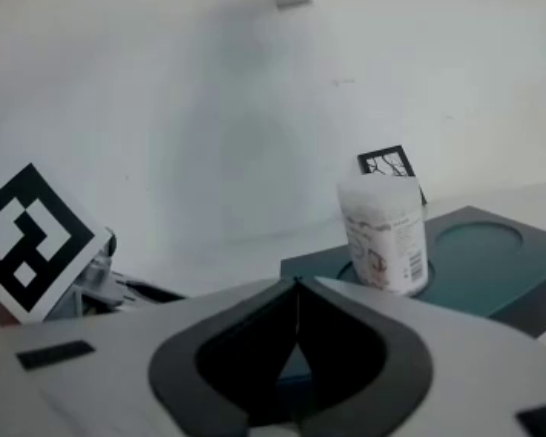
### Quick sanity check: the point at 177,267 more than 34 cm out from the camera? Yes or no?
yes

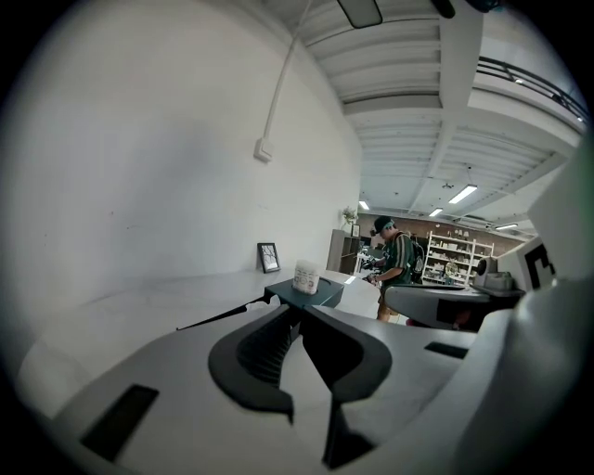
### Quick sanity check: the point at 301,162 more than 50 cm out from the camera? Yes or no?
yes

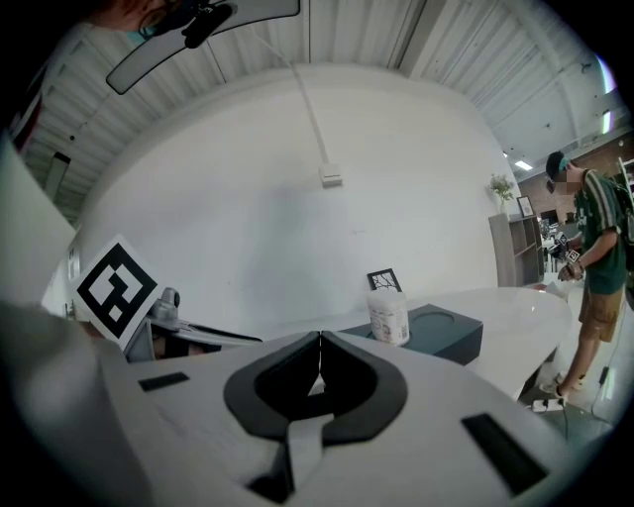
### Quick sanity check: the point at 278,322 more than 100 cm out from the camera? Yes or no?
no

